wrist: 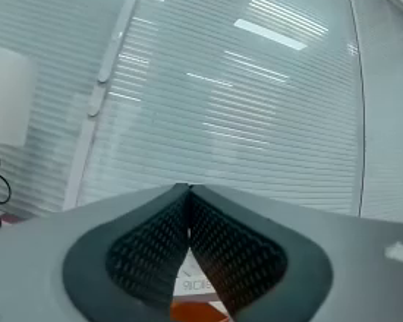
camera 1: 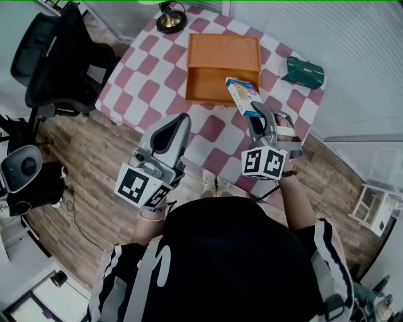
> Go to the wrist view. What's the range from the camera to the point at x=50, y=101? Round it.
roughly 52 cm
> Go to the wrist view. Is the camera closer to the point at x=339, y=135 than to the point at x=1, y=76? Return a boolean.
false
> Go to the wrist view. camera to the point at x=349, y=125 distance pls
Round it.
roughly 88 cm
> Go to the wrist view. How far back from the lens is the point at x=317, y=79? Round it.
roughly 81 cm
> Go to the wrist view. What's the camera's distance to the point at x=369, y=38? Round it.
roughly 94 cm
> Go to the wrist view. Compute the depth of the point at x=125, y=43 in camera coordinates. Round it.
roughly 56 cm
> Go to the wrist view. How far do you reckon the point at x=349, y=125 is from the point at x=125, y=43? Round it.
roughly 96 cm
